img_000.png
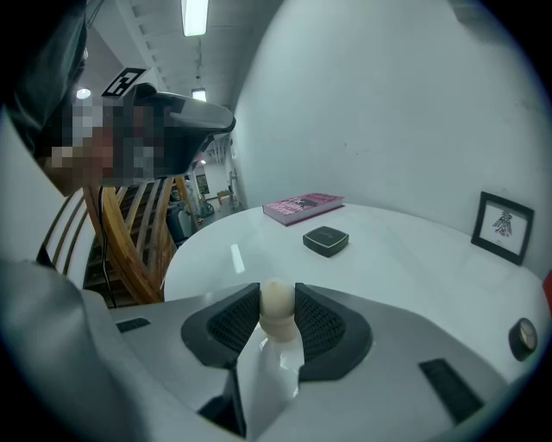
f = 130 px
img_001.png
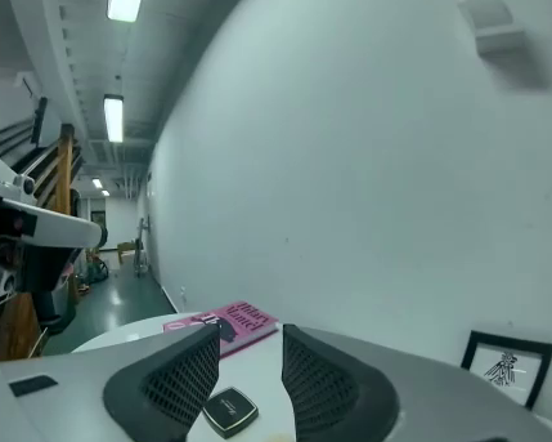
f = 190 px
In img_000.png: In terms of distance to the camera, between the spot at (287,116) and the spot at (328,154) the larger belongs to the spot at (287,116).
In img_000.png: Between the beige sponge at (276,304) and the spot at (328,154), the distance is 60.4cm.
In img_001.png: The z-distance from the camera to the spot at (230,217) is 79.4cm.
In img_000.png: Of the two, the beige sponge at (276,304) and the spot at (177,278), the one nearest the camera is the beige sponge at (276,304).
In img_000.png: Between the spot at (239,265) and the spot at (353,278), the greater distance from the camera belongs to the spot at (239,265).
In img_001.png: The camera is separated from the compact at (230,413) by 19.2cm.
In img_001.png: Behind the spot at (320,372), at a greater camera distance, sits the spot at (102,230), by 7.1cm.
